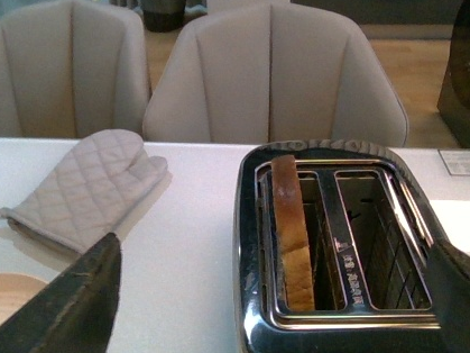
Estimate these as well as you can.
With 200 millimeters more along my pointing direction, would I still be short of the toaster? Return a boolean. False
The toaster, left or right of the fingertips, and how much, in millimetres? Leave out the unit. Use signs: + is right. 52
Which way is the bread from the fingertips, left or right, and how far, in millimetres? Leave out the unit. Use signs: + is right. 29
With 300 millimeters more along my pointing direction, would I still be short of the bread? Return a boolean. False
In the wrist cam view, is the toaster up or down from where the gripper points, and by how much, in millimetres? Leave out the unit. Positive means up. -152
